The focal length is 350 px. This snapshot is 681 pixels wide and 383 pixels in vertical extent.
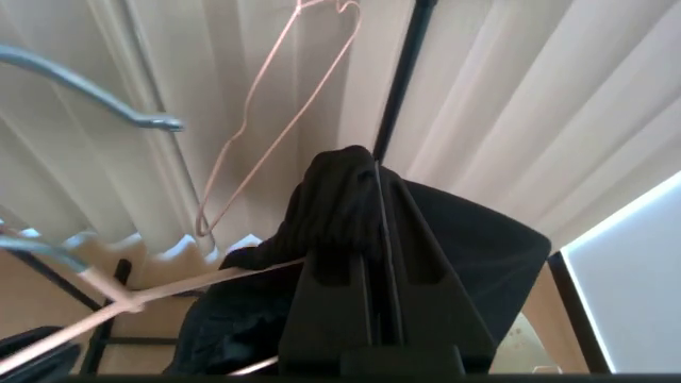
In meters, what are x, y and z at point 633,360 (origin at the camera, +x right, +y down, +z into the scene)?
(1.009, 0.576, 1.164)

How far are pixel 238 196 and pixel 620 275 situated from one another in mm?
1378

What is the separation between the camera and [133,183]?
974mm

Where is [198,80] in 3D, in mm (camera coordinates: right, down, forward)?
(-309, -246, 750)

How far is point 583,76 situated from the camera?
2.451 ft

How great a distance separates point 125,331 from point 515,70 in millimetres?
1355

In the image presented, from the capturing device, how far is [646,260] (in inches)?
44.72

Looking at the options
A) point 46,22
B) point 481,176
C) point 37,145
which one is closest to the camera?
point 46,22

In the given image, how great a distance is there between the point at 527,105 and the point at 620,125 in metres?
0.269

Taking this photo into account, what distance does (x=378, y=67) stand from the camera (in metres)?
0.733

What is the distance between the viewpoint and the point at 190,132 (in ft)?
2.861

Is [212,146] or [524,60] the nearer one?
[524,60]

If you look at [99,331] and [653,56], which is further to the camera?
[99,331]

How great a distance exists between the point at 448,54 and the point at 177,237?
1.089 meters

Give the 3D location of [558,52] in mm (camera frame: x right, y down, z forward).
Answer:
(452, -289, 701)

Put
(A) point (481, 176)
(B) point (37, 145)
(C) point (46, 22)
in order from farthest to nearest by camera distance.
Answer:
(A) point (481, 176)
(B) point (37, 145)
(C) point (46, 22)

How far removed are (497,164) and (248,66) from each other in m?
0.738

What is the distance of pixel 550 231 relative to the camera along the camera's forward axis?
1.300m

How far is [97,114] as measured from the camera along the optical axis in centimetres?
76.4

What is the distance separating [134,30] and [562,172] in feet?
3.785

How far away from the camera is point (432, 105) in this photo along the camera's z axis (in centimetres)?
82.1

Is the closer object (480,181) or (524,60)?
(524,60)

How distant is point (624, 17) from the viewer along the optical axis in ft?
2.092
